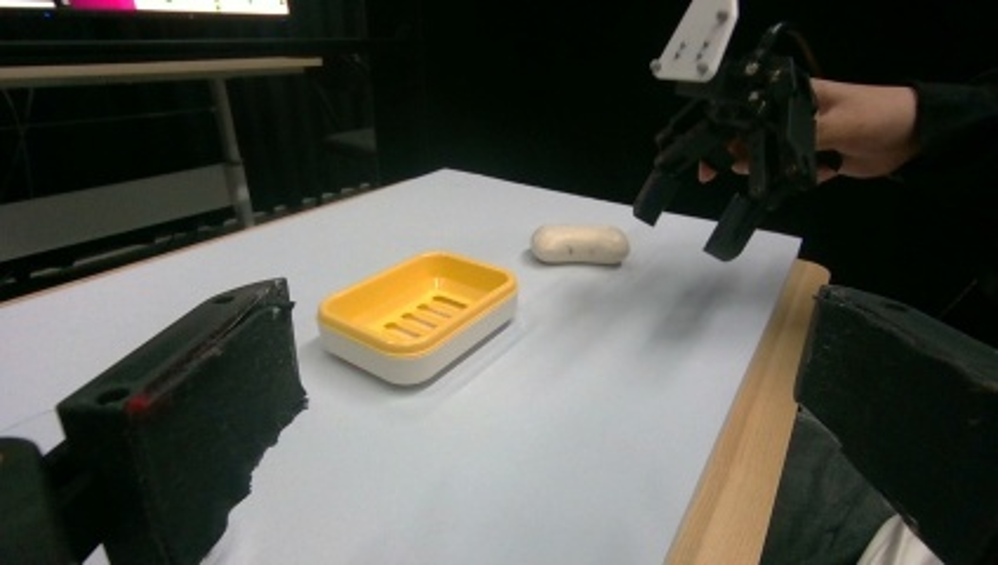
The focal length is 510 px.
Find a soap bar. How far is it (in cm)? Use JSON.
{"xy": [563, 243], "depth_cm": 48.0}
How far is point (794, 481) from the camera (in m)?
0.322
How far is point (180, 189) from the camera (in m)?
1.569
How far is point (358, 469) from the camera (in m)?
0.261
